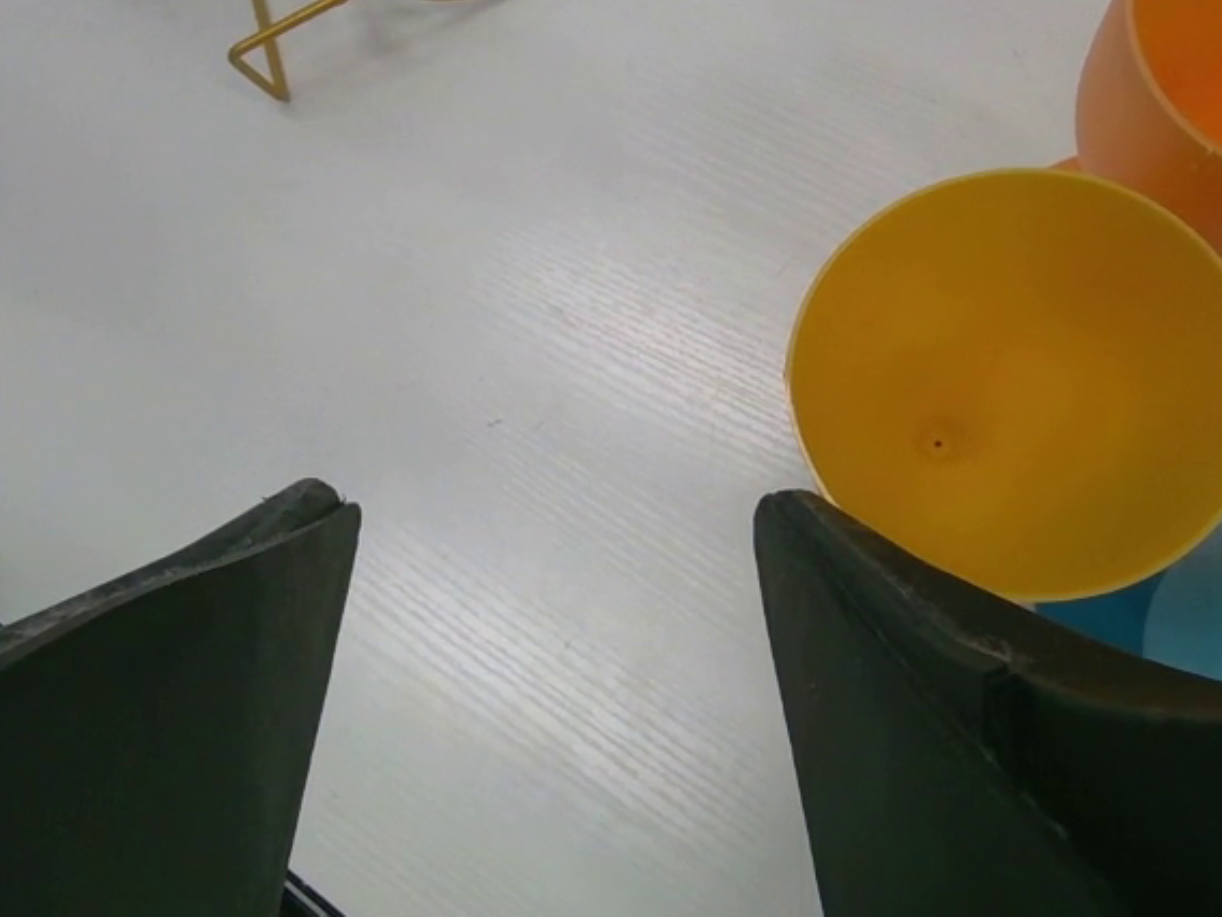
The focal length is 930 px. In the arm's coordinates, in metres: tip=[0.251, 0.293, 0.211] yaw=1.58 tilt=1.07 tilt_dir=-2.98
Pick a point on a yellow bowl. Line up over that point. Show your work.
Yellow bowl: at (1031, 375)
Spot straight below the gripper: (705, 540)
Offset right in the picture ≈ 0.091 m
Offset up in the picture ≈ 0.035 m
Picture right, in the arm's axes = (cos(yaw), sin(yaw)) = (cos(1.58), sin(1.58)) = (-0.009, 1.000)
Picture up, in the arm's axes = (-sin(yaw), cos(yaw)) = (-1.000, -0.009)
Move = offset right × picture right + offset up × picture up = 0.091 × (-0.009, 1.000) + 0.035 × (-1.000, -0.009) = (-0.036, 0.091) m
New position = tip + move = (0.251, 0.293) + (-0.036, 0.091) = (0.215, 0.384) m
Distance to move = √((-0.036)² + 0.091²) = 0.098 m
Lined up before the move (within 0.02 m)? 0.098 ≥ 0.02, so no
